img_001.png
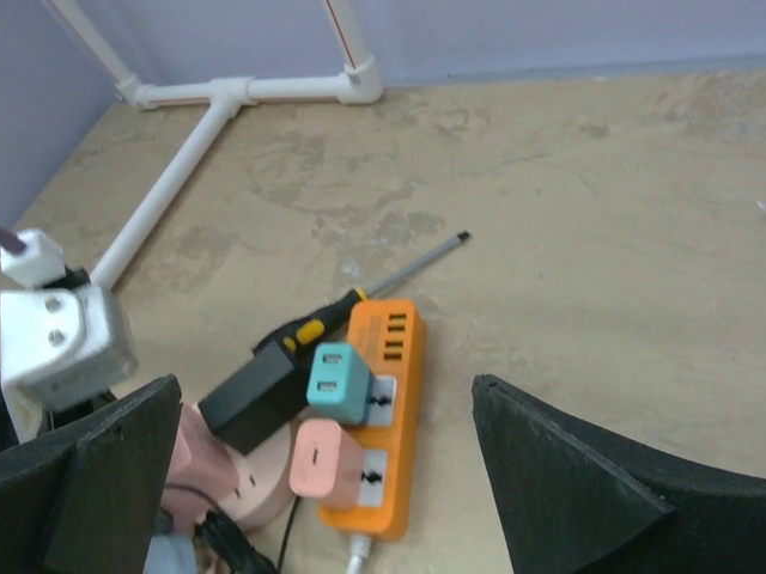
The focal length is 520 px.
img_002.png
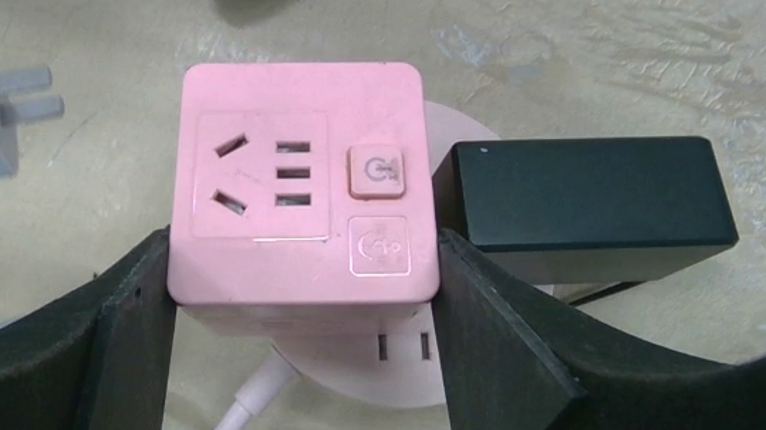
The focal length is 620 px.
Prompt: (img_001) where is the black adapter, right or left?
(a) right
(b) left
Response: b

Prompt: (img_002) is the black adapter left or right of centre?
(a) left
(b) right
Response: b

